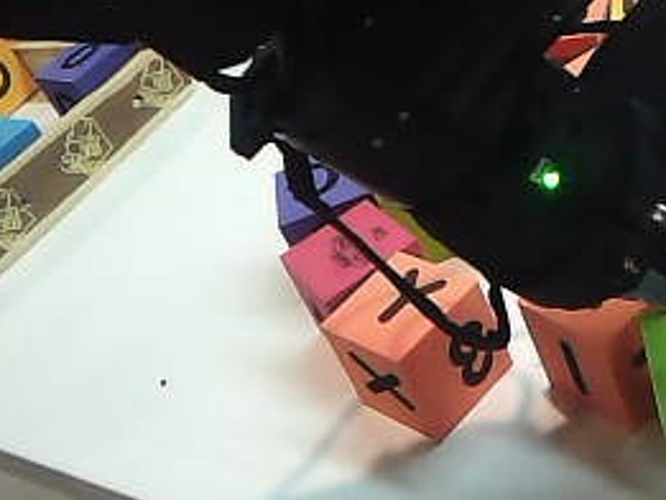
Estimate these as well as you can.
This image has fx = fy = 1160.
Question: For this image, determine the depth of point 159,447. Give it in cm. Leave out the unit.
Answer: 55.4

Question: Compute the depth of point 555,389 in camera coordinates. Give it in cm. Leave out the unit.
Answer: 47.0

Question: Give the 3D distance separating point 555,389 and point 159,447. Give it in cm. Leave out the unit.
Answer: 19.3

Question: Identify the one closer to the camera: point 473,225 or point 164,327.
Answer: point 473,225

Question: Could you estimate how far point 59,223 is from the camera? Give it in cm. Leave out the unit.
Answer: 76.4

